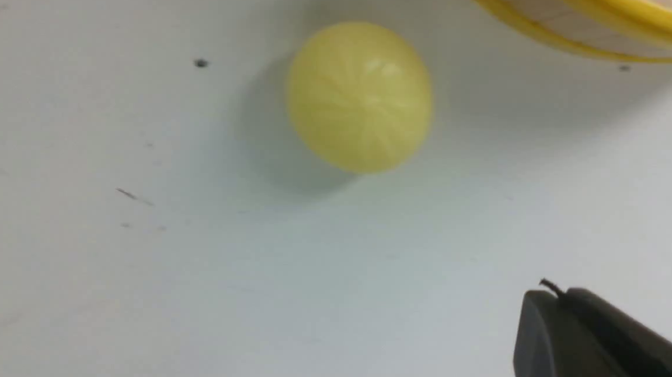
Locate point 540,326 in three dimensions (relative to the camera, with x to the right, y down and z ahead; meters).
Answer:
(0.039, 0.026, 0.099)

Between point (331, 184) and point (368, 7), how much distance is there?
74 millimetres

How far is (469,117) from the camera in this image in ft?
0.74

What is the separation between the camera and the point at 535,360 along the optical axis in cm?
10.0

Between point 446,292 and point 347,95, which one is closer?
point 347,95

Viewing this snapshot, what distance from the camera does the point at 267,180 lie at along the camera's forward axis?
221mm

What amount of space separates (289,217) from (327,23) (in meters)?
0.08

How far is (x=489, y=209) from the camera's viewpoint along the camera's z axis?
231 millimetres

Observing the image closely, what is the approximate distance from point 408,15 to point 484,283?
121 mm

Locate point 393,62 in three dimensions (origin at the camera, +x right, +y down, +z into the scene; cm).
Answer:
(2.0, -4.4, 18.5)

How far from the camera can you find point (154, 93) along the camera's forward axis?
213 millimetres

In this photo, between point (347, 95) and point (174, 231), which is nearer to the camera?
point (347, 95)

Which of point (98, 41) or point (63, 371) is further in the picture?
point (63, 371)

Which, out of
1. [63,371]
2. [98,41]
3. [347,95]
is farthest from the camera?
[63,371]

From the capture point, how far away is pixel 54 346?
228 millimetres

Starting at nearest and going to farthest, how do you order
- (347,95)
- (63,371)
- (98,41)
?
(347,95)
(98,41)
(63,371)

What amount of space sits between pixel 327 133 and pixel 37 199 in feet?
0.41

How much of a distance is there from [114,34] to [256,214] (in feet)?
0.29

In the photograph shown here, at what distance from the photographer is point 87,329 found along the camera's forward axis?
8.95 inches

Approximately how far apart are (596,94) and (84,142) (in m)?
0.21

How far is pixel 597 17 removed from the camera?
0.556 feet

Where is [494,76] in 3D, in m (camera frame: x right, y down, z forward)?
(0.067, -0.047, 0.223)

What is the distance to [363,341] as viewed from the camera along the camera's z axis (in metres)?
0.24
